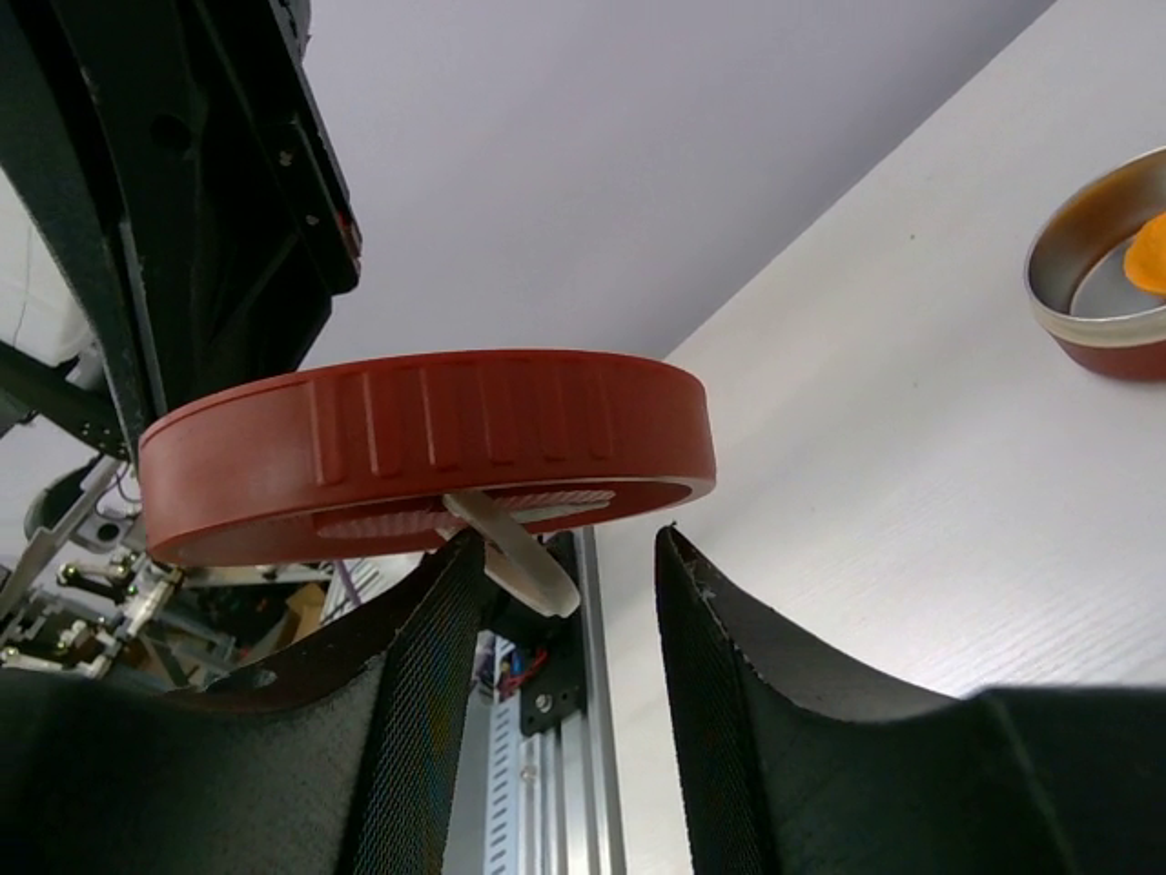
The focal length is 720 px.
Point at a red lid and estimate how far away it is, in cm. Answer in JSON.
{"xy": [330, 463], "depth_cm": 10.7}
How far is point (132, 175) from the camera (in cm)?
14.6
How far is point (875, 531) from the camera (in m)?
0.431
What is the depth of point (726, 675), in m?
0.078
